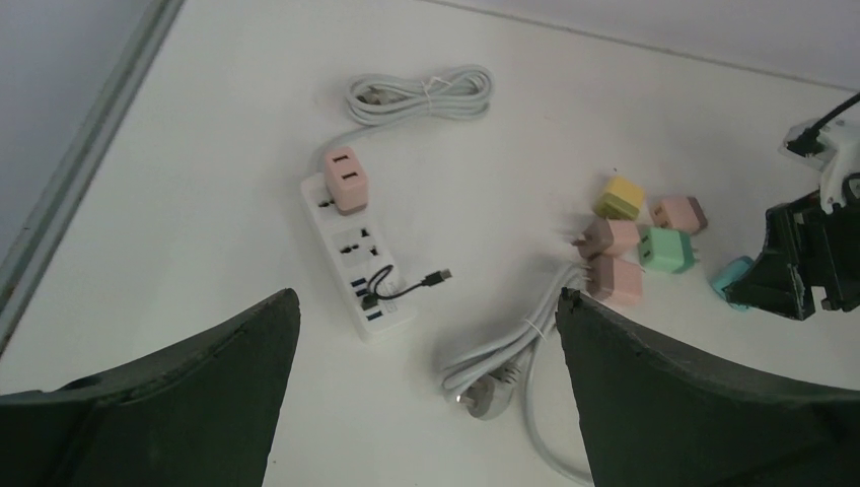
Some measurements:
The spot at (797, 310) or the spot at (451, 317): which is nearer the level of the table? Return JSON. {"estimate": "spot at (451, 317)"}
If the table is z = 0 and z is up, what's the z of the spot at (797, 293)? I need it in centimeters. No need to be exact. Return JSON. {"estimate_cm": 9}
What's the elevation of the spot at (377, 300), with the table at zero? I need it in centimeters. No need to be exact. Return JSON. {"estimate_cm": 3}
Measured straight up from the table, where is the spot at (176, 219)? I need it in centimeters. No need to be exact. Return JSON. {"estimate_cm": 0}
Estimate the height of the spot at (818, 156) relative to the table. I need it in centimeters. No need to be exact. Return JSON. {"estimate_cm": 16}
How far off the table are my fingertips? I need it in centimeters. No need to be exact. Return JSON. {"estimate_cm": 23}
